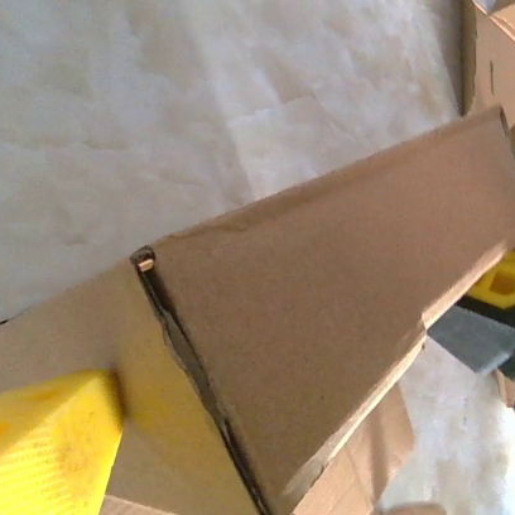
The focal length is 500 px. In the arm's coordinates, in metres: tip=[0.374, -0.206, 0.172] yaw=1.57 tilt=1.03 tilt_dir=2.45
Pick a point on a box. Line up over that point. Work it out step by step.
Box: pixel (255, 332)
Where the gripper would land: (331, 397)
Error right in the image ≈ -0.017 m
Error up in the image ≈ 0.011 m
Image right, in the arm's axes = (cos(yaw), sin(yaw)) = (cos(1.57), sin(1.57)) = (0.001, 1.000)
Image up, in the arm's axes = (-sin(yaw), cos(yaw)) = (-1.000, 0.001)
Move = error right · image right + error up · image up = -0.017 · (0.001, 1.000) + 0.011 · (-1.000, 0.001) = (-0.011, -0.017) m
Goal = tip + move = (0.374, -0.206) + (-0.011, -0.017) = (0.363, -0.223) m
Length of the move = √((-0.011)² + (-0.017)²) = 0.02025 m
Lined up to begin with (within 0.02 m)? 0.02025 ≥ 0.02, so no
